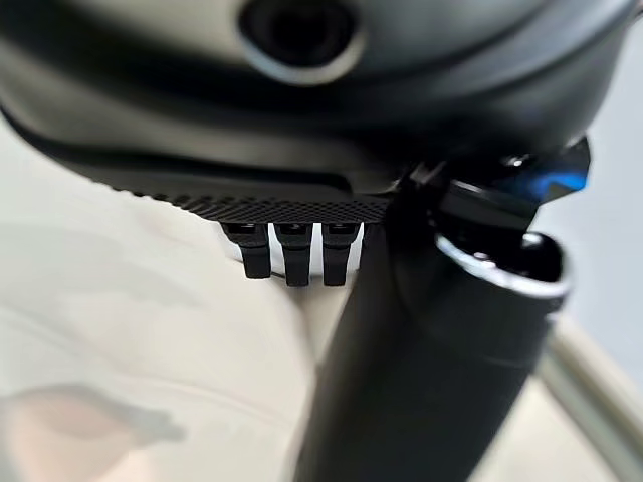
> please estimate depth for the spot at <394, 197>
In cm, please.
7.4 centimeters
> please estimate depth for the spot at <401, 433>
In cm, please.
8.7 centimeters
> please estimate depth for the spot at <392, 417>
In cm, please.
8.7 centimeters
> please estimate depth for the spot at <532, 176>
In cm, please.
6.5 centimeters
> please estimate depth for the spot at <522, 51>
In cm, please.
4.9 centimeters
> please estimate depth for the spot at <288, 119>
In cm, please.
5.7 centimeters
